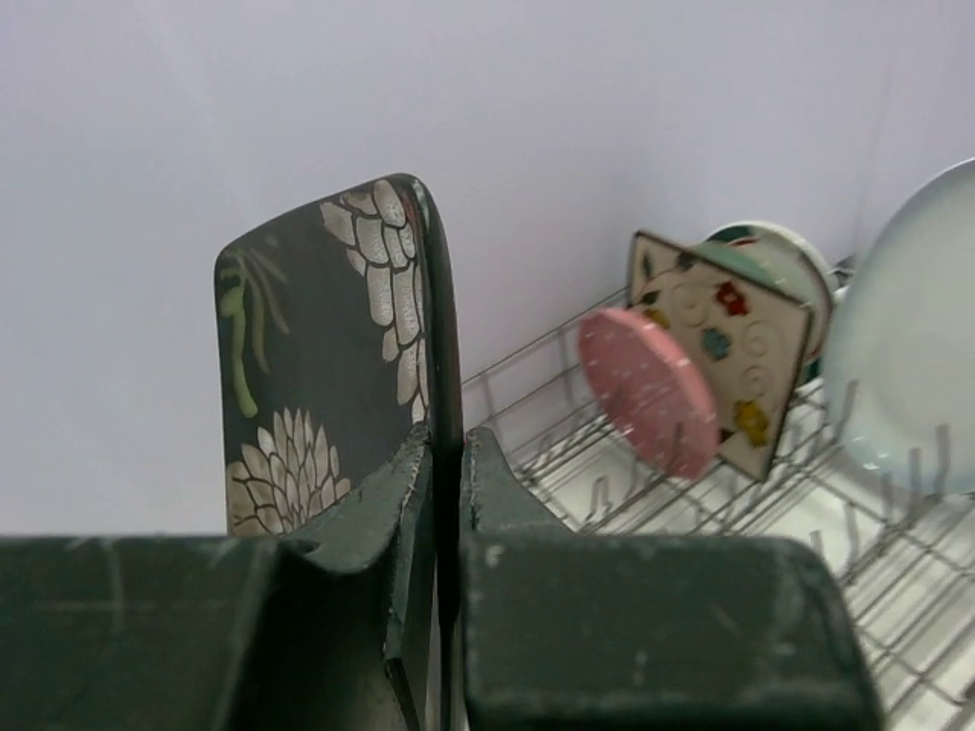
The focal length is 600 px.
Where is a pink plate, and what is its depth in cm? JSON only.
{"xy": [651, 392], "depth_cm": 57.5}
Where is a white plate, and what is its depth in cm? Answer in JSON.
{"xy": [902, 341], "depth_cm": 55.0}
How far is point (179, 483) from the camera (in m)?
0.518
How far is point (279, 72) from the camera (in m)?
0.421
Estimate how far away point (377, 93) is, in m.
0.462
